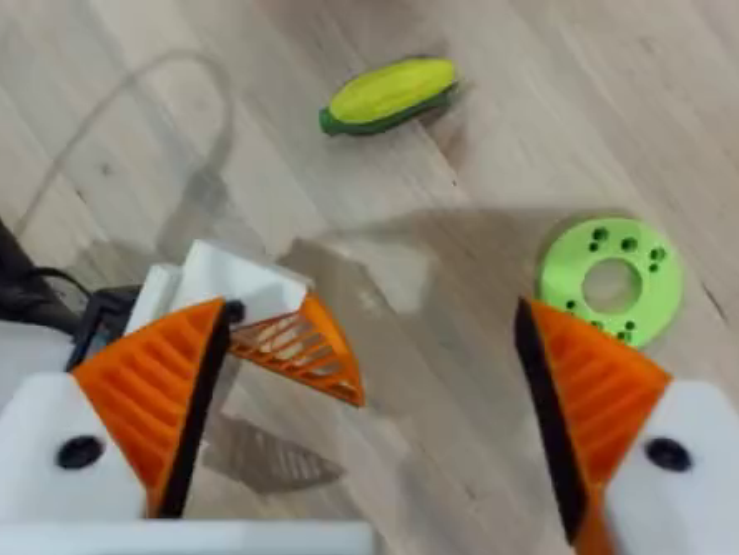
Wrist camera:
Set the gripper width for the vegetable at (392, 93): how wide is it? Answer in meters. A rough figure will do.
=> 0.04 meters.
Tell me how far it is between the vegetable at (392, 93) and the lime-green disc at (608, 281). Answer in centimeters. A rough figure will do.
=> 19 centimeters.
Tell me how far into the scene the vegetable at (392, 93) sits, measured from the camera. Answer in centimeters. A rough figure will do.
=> 39 centimeters.
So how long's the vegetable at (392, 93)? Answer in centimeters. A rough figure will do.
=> 10 centimeters.
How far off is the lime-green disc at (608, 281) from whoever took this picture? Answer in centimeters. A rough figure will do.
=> 41 centimeters.
